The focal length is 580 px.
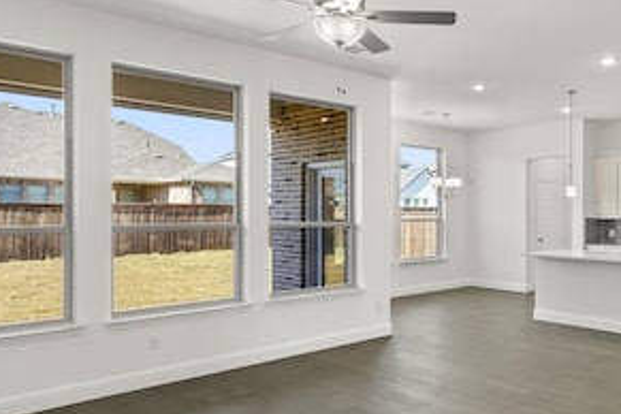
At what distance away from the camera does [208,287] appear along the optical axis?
5.46 meters

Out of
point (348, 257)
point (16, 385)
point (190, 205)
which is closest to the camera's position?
point (16, 385)

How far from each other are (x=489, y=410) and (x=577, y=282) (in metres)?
3.43

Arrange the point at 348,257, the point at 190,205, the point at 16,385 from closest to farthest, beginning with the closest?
1. the point at 16,385
2. the point at 190,205
3. the point at 348,257

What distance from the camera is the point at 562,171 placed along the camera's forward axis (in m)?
9.49

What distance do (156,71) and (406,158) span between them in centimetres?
543

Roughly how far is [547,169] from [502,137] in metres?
0.98

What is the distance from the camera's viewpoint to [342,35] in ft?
11.0

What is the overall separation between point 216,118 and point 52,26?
1446mm

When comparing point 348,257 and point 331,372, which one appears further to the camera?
point 348,257

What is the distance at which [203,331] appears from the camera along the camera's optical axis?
5.28 m

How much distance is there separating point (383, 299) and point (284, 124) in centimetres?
220

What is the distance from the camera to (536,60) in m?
5.57

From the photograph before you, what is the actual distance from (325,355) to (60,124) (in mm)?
3016

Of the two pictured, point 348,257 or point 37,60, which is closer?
point 37,60

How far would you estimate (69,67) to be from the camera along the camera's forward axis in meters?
4.79

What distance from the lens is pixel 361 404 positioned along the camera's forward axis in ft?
13.9

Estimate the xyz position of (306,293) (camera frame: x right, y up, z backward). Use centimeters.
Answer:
(1, -86, -593)

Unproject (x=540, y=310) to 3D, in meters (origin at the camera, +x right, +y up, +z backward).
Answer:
(2.97, -1.33, -7.08)

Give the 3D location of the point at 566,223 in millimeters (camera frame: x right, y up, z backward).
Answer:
(4424, -275, -9417)

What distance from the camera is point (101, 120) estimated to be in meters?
4.83

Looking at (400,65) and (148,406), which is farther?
(400,65)

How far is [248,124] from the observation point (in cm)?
554
